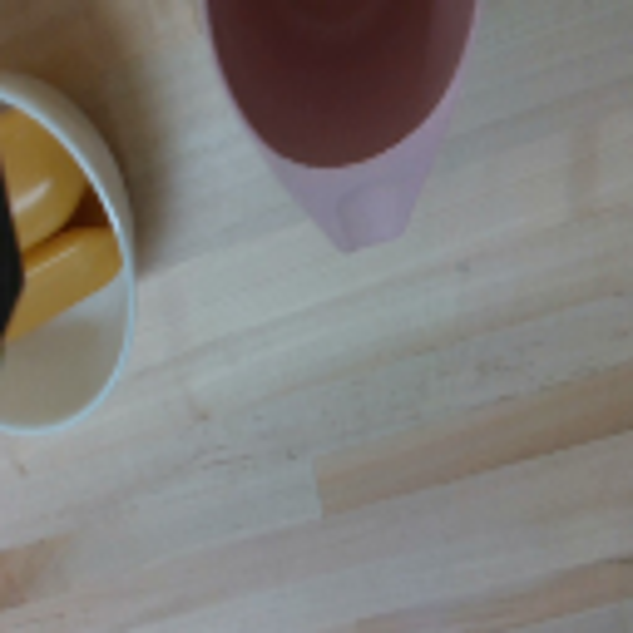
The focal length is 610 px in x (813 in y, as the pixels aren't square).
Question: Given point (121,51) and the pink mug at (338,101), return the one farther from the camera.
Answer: point (121,51)

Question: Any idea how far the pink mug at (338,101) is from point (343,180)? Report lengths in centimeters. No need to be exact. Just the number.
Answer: 4

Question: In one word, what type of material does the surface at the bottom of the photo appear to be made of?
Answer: Wood

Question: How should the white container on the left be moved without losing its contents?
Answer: Keep it upright and steady.

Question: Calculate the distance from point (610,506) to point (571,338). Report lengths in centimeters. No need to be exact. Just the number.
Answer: 10

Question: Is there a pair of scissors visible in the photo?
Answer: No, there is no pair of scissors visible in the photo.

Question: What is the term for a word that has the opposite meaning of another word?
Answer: A word with the opposite meaning of another is called an antonym.

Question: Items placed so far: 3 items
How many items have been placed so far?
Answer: So far, 3 items have been placed.

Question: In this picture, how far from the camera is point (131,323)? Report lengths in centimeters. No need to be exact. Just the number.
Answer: 26

